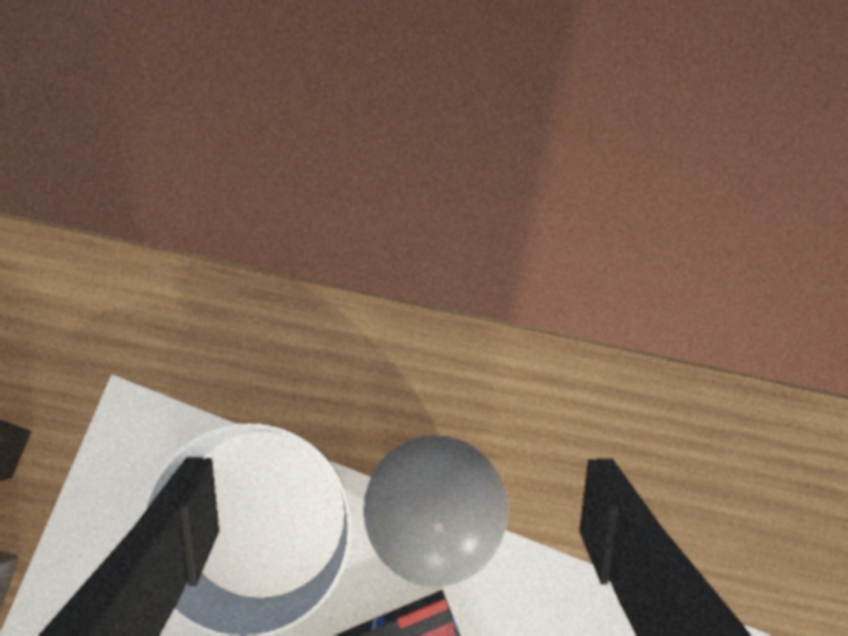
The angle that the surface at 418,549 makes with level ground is 23°.
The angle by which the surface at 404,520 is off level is 25°.
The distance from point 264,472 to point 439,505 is 9 centimeters.
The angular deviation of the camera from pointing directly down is 4°.
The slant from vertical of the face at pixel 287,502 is 90°.
